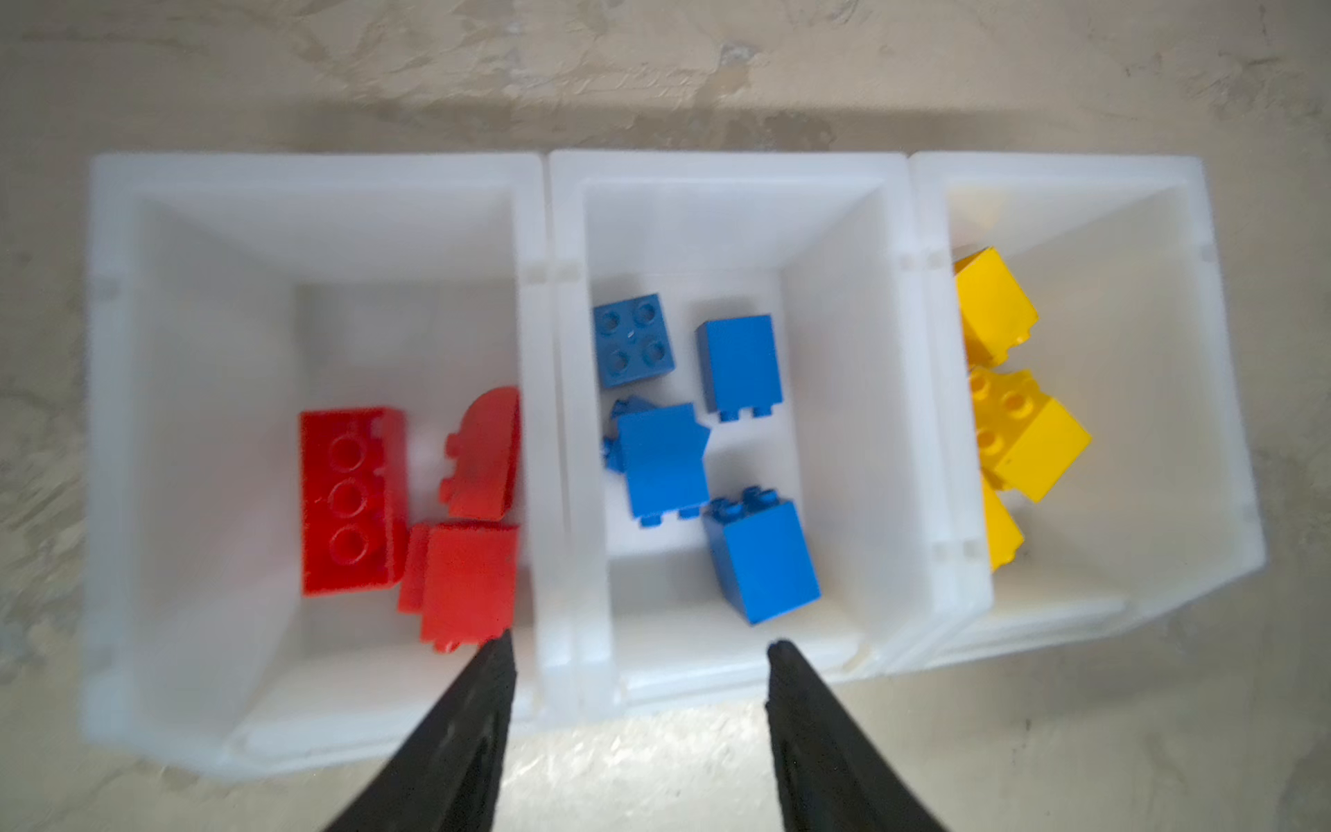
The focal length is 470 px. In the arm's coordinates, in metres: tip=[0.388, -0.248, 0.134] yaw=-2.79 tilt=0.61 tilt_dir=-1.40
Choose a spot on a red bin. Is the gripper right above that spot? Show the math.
Red bin: pixel (317, 168)
Going straight down, the gripper lands at: (621, 615)
Offset right in the picture ~ -0.087 m
Offset up in the picture ~ 0.117 m
Picture right, in the arm's axes = (cos(yaw), sin(yaw)) = (cos(-2.79), sin(-2.79)) = (-0.939, -0.344)
Picture up, in the arm's axes = (-sin(yaw), cos(yaw)) = (0.344, -0.939)
Move = offset right * picture right + offset up * picture up = -0.087 * (-0.939, -0.344) + 0.117 * (0.344, -0.939) = (0.122, -0.080) m
Goal = tip + move = (0.388, -0.248) + (0.122, -0.080) = (0.510, -0.328) m
Length of the move = sqrt(0.122**2 + (-0.080)**2) = 0.146 m
Lined up (within 0.02 m)? 0.146 >= 0.02, so no
